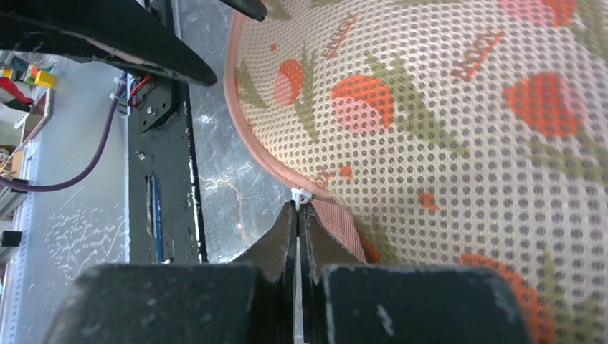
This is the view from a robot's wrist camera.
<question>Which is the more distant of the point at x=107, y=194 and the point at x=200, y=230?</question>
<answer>point at x=107, y=194</answer>
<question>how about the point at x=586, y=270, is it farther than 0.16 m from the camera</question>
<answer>Nope.</answer>
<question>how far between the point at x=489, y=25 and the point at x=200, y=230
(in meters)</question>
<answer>0.256</answer>
